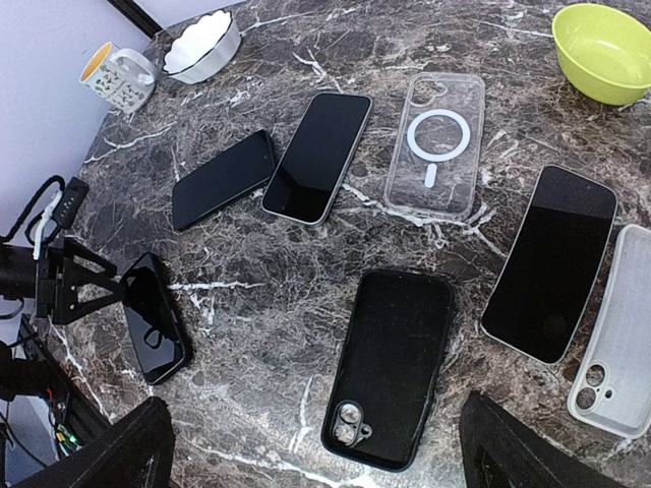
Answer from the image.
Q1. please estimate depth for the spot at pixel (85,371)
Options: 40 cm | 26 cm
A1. 40 cm

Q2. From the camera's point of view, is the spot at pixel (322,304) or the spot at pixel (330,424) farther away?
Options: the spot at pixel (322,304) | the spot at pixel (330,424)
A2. the spot at pixel (322,304)

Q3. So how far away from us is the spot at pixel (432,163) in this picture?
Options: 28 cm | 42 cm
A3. 28 cm

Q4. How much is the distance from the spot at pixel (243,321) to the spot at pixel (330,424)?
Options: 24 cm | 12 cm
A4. 12 cm

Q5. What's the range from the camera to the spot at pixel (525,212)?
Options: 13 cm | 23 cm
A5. 23 cm

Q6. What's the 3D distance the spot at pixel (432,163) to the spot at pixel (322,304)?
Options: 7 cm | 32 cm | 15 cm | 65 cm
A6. 15 cm

